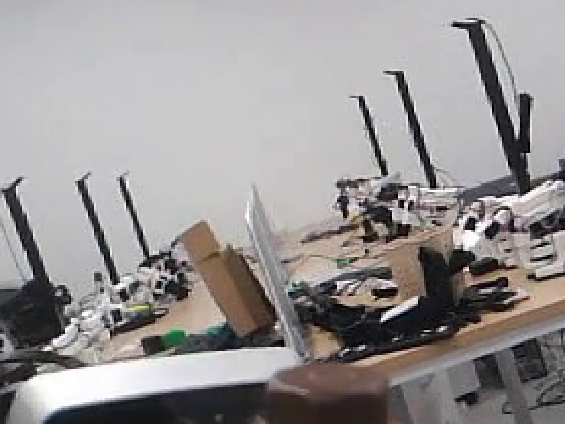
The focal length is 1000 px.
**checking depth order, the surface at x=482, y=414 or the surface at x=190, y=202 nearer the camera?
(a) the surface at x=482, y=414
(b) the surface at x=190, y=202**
(a) the surface at x=482, y=414

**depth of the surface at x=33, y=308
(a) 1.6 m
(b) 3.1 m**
(b) 3.1 m

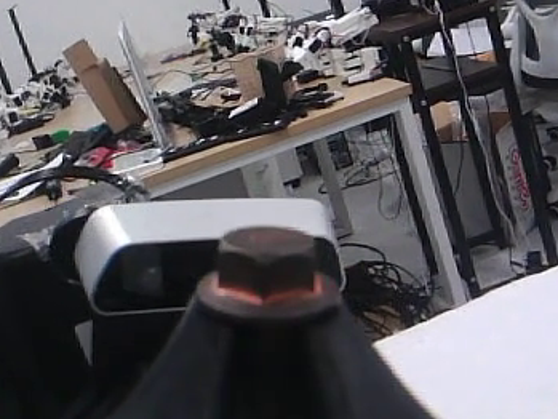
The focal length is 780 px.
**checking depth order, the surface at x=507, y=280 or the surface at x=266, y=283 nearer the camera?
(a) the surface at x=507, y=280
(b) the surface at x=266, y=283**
(b) the surface at x=266, y=283

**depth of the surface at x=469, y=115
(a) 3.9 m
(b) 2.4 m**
(b) 2.4 m

